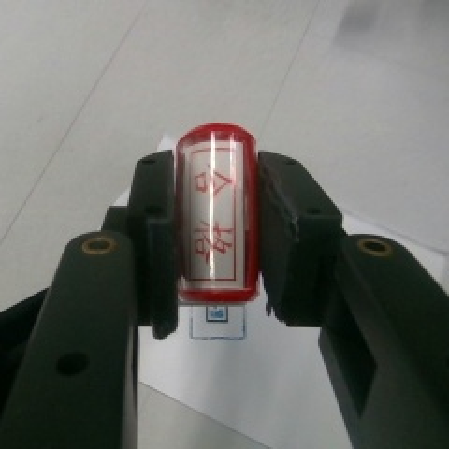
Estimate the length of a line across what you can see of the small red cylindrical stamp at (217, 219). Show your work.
True size ≈ 4.6 cm
Edge pixels: (217, 124), (217, 300)
Size in the image = 300 - 124 = 176 px
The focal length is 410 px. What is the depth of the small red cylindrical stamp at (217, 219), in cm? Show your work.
Distance = focal length · true size / size in the image = 410 · 4.6 / 176 = 10.7 cm
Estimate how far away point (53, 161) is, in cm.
20.3
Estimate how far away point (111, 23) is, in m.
0.231
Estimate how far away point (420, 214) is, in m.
0.192
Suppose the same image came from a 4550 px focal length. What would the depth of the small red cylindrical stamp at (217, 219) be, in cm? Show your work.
Distance = focal length · true size / size in the image = 4550 · 4.6 / 176 = 118.9 cm
